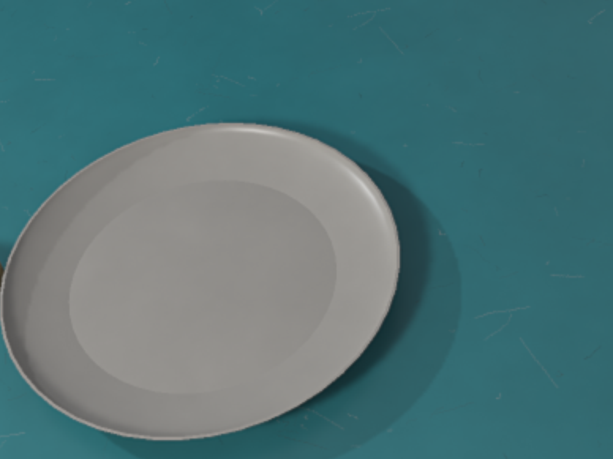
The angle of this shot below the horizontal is 48°.
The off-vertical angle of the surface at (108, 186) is 71°.
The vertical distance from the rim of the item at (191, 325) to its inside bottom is 0.015 m.
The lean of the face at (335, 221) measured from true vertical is 75°.
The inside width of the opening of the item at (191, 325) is 0.231 m.
